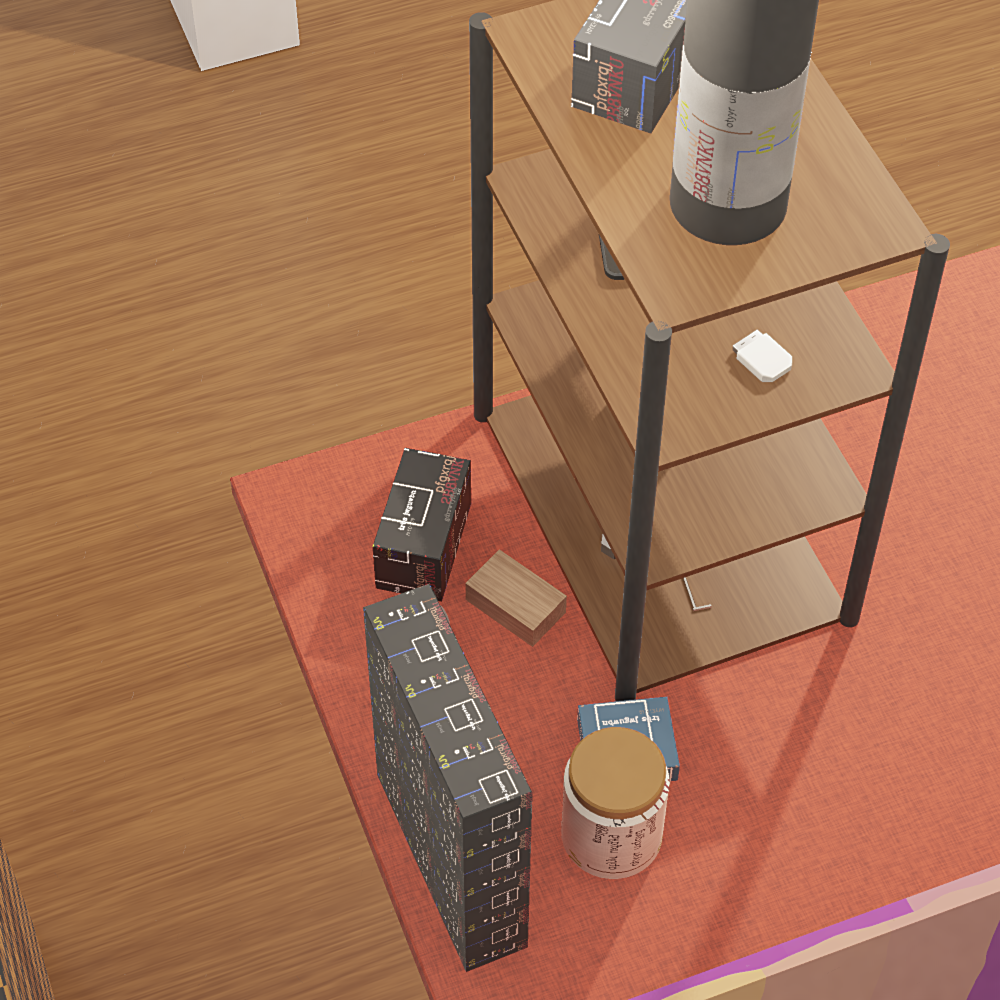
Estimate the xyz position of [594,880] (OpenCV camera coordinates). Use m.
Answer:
(0.080, 0.323, 1.959)

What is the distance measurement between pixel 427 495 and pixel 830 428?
1.362ft

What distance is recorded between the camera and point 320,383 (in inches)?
128.12

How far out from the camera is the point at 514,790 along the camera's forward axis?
1701 millimetres

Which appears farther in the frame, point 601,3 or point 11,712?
point 11,712

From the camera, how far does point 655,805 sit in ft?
6.182

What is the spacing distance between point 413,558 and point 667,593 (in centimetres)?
23.9

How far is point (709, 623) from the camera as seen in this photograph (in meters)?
2.100

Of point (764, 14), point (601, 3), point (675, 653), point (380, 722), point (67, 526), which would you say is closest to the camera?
point (764, 14)

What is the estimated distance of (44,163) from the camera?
3499mm

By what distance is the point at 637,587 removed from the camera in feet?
6.232

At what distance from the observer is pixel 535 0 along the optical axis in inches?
146.04

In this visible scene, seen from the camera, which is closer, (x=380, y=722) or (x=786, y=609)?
(x=380, y=722)

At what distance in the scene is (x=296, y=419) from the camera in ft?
10.554

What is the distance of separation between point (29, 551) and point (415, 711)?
1.465 meters

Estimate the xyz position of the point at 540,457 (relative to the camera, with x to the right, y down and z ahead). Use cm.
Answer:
(3.9, -4.1, 220.8)

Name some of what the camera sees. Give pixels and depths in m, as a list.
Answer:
- jar (614, 803): 1.867 m

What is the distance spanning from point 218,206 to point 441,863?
180.2cm
